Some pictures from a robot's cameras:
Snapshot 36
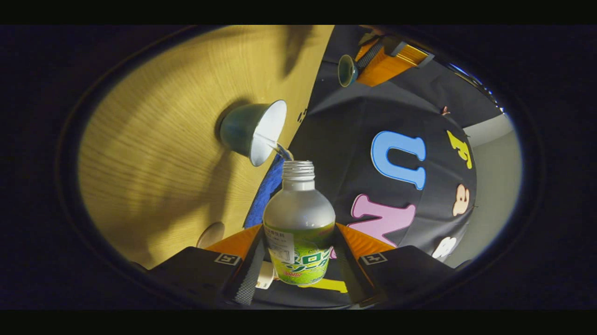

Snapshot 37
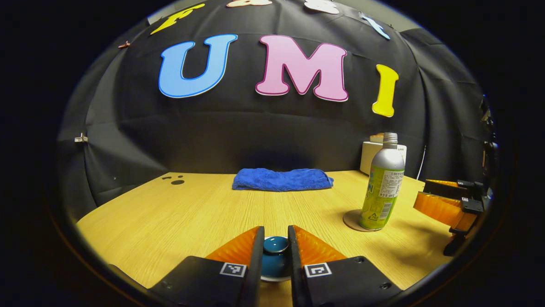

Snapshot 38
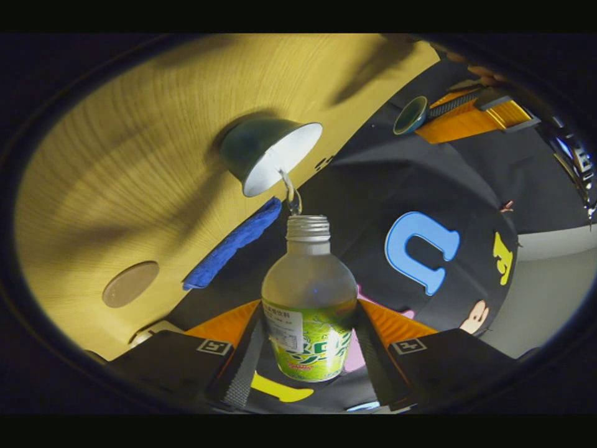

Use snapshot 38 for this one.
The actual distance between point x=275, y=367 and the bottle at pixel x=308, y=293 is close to 578 mm.
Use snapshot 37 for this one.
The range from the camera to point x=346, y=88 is 490 mm.
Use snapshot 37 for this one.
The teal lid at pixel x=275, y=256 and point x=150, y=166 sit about 721 mm from each other.
